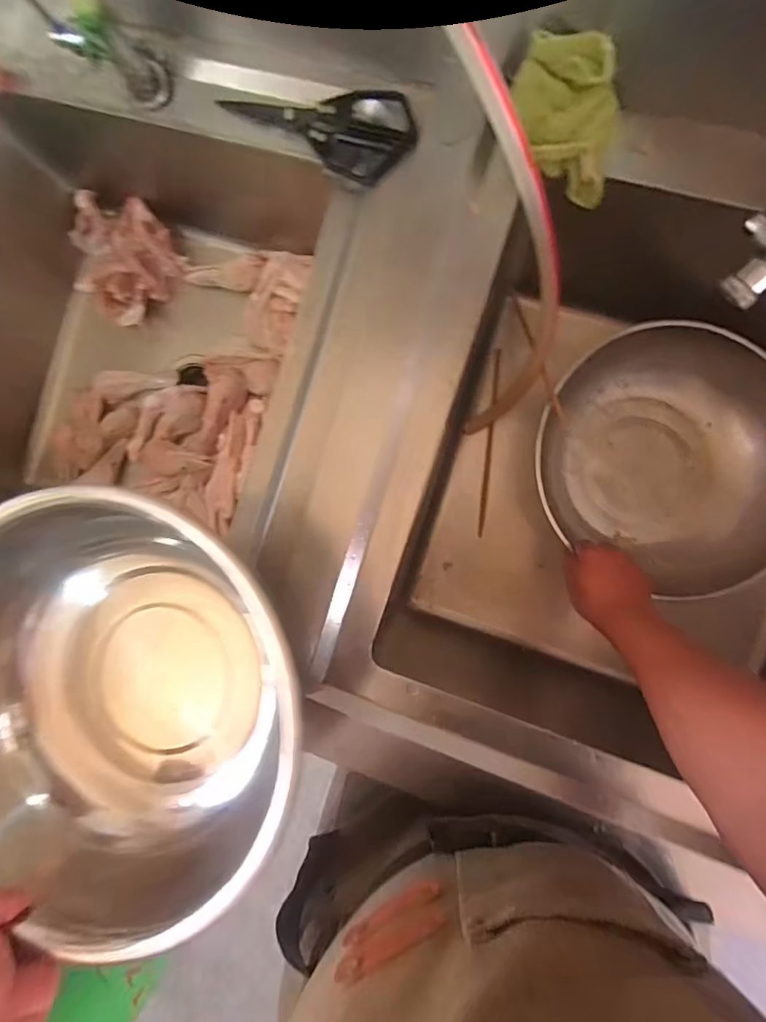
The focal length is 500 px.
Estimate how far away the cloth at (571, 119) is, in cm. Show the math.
Edge pixels: (587, 30), (587, 210)
Real span across the view ≈ 15.5 cm
Span in pixels = 210 - 30 = 180 px
Distance from the camera = focal length × real span / span in pixels = 500 × 15.5 / 180 = 43.1 cm
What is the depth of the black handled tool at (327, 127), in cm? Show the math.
Edge pixels: (220, 108), (404, 95)
Real span across the view ≈ 18.9 cm
Span in pixels = √((404 - 220)² + (108 - 95)²) = 184 px
Distance from the camera = focal length × real span / span in pixels = 500 × 18.9 / 184 = 51.4 cm
